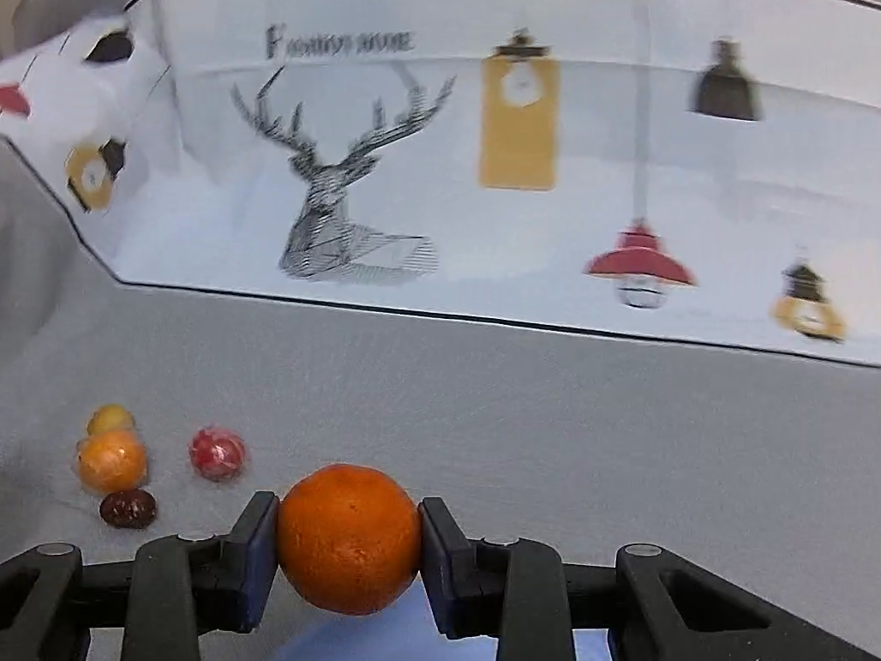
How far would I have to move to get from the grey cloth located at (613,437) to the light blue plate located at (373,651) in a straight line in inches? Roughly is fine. 7
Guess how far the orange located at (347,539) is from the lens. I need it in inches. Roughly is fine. 5
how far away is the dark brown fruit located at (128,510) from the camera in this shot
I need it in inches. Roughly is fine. 13
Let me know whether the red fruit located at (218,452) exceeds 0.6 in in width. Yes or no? yes
